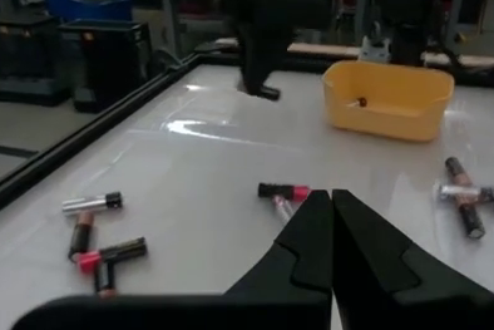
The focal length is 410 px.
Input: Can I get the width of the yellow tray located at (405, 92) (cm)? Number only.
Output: 14.2
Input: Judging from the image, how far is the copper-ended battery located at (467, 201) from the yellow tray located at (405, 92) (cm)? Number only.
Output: 21.5
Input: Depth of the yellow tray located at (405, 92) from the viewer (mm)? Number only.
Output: 545
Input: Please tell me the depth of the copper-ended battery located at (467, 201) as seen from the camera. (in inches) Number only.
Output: 14.4
